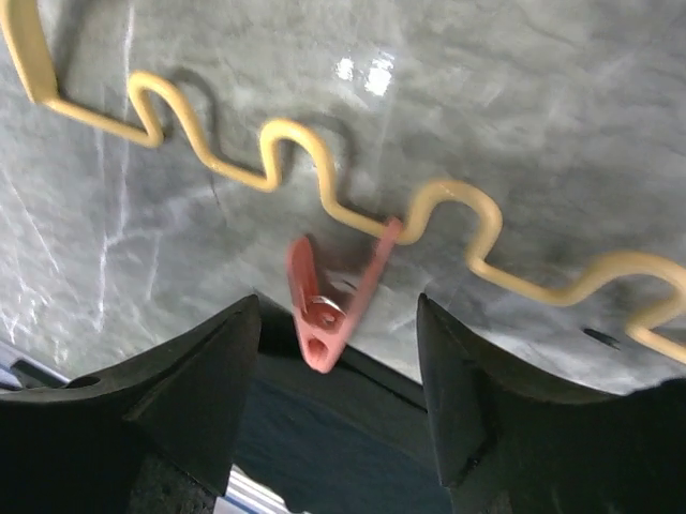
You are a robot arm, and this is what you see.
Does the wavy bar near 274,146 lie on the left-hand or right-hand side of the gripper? left
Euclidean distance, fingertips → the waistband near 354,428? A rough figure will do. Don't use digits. four inches
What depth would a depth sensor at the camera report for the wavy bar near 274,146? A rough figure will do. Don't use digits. five inches
